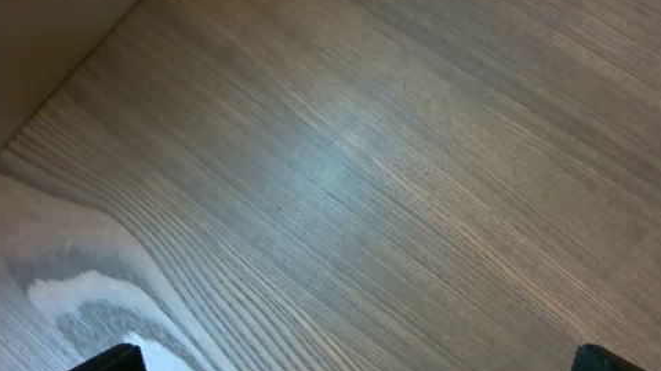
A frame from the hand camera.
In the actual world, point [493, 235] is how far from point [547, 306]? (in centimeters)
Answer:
6.6 cm
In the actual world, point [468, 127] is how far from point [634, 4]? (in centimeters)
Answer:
17.5 cm
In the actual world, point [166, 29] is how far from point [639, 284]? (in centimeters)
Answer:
45.3 cm
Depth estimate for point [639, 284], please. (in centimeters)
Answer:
31.4 cm
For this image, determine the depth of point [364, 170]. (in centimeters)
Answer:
36.8 cm
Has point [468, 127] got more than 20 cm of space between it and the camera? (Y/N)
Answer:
Y
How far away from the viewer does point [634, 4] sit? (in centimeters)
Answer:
36.0 cm
